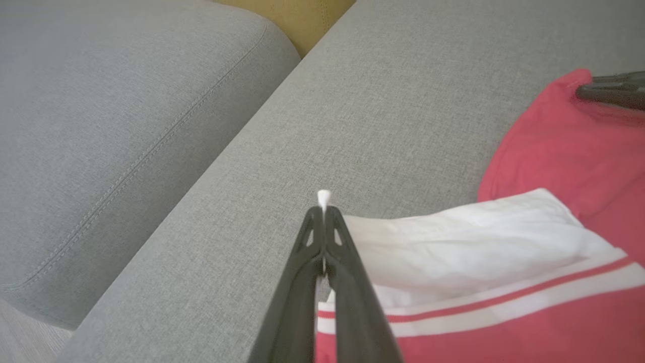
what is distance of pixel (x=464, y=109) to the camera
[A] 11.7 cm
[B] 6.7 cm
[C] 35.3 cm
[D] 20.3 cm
D
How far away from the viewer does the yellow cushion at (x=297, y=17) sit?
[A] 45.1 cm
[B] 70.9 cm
A
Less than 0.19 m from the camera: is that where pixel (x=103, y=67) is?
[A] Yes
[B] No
B
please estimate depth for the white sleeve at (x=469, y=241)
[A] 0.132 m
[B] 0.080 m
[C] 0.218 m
A
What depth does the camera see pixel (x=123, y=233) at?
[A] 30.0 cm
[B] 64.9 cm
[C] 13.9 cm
A
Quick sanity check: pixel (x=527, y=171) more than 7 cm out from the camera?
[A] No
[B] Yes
B
